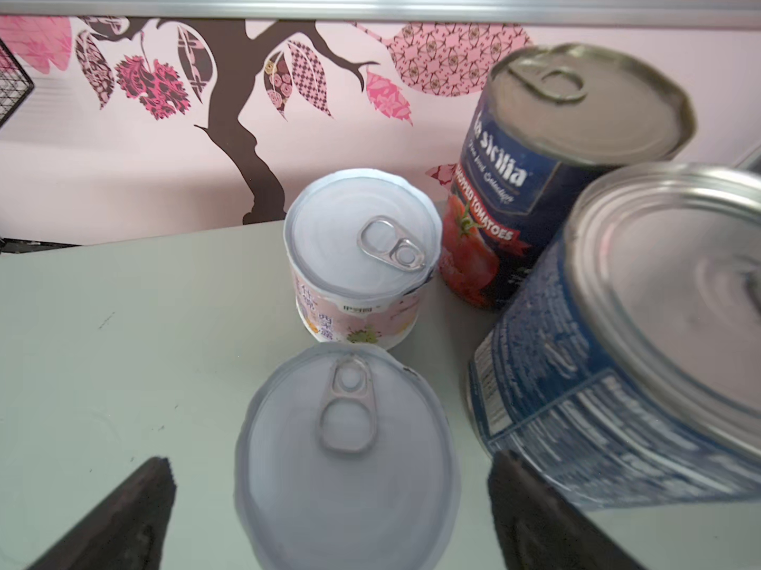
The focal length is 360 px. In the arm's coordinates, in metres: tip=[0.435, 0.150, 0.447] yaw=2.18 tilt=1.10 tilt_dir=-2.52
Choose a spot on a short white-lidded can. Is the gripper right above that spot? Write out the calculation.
Short white-lidded can: at (346, 461)
Where the gripper would land: (327, 486)
Error right in the image: about 0.007 m
Error up in the image: about 0.006 m
Image right, in the arm's axes = (cos(yaw), sin(yaw)) = (cos(2.18), sin(2.18)) = (-0.572, 0.820)
Image up, in the arm's axes = (-sin(yaw), cos(yaw)) = (-0.820, -0.572)
Move = error right * image right + error up * image up = 0.007 * (-0.572, 0.820) + 0.006 * (-0.820, -0.572) = (-0.009, 0.002) m
Goal = tip + move = (0.435, 0.150) + (-0.009, 0.002) = (0.426, 0.152) m
Distance to move = sqrt((-0.009)^2 + 0.002^2) = 0.009 m
Lined up (within 0.02 m)? 0.009 < 0.02, so yes
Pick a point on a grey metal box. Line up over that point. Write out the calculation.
Grey metal box: at (349, 506)
Where the gripper would land: (327, 486)
Error right in the image: about 0.007 m
Error up in the image: about -0.006 m
Image right, in the arm's axes = (cos(yaw), sin(yaw)) = (cos(2.18), sin(2.18)) = (-0.572, 0.820)
Image up, in the arm's axes = (-sin(yaw), cos(yaw)) = (-0.820, -0.572)
Move = error right * image right + error up * image up = 0.007 * (-0.572, 0.820) + (-0.006) * (-0.820, -0.572) = (0.001, 0.009) m
Goal = tip + move = (0.435, 0.150) + (0.001, 0.009) = (0.436, 0.159) m
Distance to move = sqrt(0.001^2 + 0.009^2) = 0.009 m
Lined up before moving (within 0.02 m)? 0.009 < 0.02, so yes
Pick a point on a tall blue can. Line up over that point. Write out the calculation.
Tall blue can: at (660, 353)
Where the gripper would land: (327, 486)
Error right in the image: about 0.080 m
Error up in the image: about 0.019 m
Image right, in the arm's axes = (cos(yaw), sin(yaw)) = (cos(2.18), sin(2.18)) = (-0.572, 0.820)
Image up, in the arm's axes = (-sin(yaw), cos(yaw)) = (-0.820, -0.572)
Move = error right * image right + error up * image up = 0.080 * (-0.572, 0.820) + 0.019 * (-0.820, -0.572) = (-0.061, 0.055) m
Goal = tip + move = (0.435, 0.150) + (-0.061, 0.055) = (0.374, 0.205) m
Distance to move = sqrt((-0.061)^2 + 0.055^2) = 0.082 m
Lined up before moving (within 0.02 m)? 0.082 >= 0.02, so no
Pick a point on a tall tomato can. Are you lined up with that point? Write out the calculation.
Tall tomato can: at (523, 188)
Where the gripper would land: (327, 486)
Error right in the image: about 0.079 m
Error up in the image: about 0.091 m
Image right, in the arm's axes = (cos(yaw), sin(yaw)) = (cos(2.18), sin(2.18)) = (-0.572, 0.820)
Image up, in the arm's axes = (-sin(yaw), cos(yaw)) = (-0.820, -0.572)
Move = error right * image right + error up * image up = 0.079 * (-0.572, 0.820) + 0.091 * (-0.820, -0.572) = (-0.120, 0.013) m
Goal = tip + move = (0.435, 0.150) + (-0.120, 0.013) = (0.315, 0.163) m
Distance to move = sqrt((-0.120)^2 + 0.013^2) = 0.121 m
Lined up (within 0.02 m)? 0.121 >= 0.02, so no
